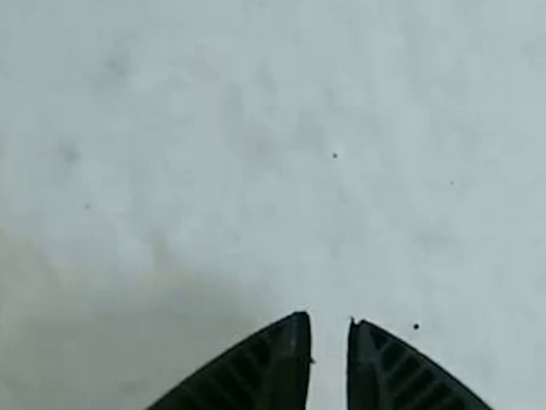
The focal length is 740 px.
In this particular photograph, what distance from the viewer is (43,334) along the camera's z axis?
0.156 metres

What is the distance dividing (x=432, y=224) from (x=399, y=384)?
0.048 metres

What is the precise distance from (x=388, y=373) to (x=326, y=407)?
0.036 meters

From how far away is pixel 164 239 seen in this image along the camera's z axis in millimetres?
158

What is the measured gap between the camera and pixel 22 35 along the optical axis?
165 millimetres

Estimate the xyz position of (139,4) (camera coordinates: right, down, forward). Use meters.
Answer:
(-0.028, -0.042, 0.165)

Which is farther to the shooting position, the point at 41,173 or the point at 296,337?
the point at 41,173

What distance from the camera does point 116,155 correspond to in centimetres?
16.1

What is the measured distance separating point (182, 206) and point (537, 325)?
0.079 metres

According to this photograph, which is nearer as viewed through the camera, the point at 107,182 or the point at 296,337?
the point at 296,337

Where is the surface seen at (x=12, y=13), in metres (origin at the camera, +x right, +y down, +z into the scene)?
(-0.054, -0.039, 0.166)

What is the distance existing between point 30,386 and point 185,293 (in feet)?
0.118

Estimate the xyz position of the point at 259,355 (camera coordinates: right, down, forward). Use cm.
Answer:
(-0.2, 2.5, 12.4)

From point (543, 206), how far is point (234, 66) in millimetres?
73

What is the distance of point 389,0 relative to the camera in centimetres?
16.2

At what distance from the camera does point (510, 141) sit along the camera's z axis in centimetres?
15.7

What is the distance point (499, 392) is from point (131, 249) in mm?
83

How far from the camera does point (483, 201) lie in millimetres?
155

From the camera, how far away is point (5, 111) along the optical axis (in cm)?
16.3

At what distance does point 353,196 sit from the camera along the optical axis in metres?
0.157
